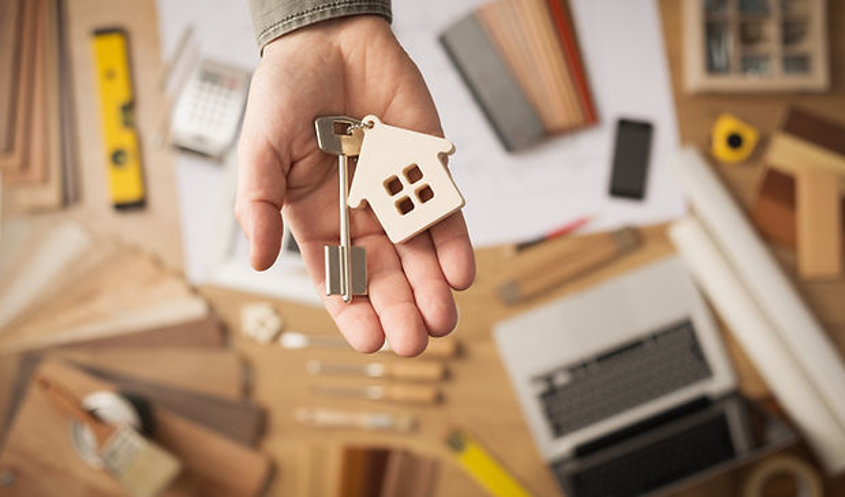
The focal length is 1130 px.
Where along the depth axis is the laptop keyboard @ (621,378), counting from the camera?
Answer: 173.1 cm
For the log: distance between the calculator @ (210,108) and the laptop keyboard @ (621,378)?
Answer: 76.4 cm
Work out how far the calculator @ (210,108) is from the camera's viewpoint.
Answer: 176.6 cm
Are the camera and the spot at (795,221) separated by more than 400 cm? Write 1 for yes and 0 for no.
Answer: 0
